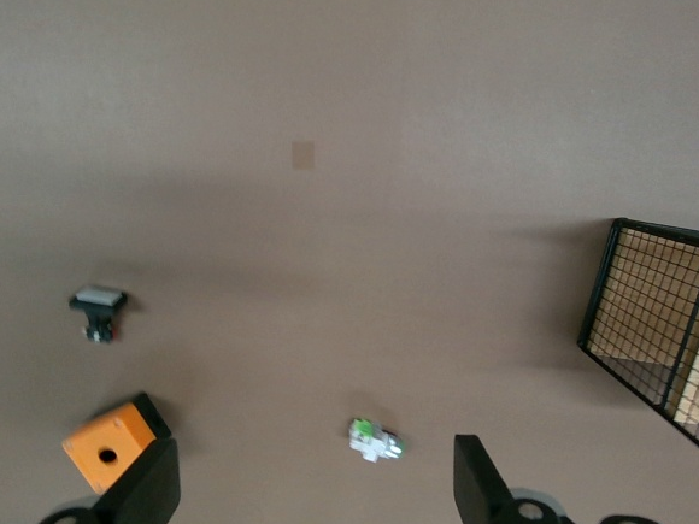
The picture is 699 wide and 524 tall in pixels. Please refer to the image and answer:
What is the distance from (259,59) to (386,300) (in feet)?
0.958

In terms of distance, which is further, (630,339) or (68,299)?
(68,299)

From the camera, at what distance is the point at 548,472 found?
1.955ft

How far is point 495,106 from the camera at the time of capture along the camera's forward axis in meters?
0.492

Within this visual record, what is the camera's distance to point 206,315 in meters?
0.545

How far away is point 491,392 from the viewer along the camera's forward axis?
22.41 inches

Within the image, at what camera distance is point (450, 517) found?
61.2 cm

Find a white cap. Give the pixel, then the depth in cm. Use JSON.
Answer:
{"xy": [99, 310], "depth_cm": 50.9}

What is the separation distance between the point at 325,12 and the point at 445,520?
2.072 ft

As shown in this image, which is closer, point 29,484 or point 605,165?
point 605,165

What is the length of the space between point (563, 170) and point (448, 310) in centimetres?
19.8

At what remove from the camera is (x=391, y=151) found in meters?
0.502

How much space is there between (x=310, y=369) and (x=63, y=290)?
30.2cm

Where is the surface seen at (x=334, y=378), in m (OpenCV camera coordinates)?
(-0.018, 0.142, 0.564)

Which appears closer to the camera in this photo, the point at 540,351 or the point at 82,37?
the point at 82,37

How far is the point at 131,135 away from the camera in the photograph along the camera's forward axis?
49.7 centimetres

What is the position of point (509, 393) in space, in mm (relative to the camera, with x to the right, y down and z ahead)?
(196, 162, 570)

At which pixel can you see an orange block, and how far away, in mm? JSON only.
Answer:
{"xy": [111, 446], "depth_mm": 509}

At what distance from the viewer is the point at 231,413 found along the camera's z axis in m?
0.575
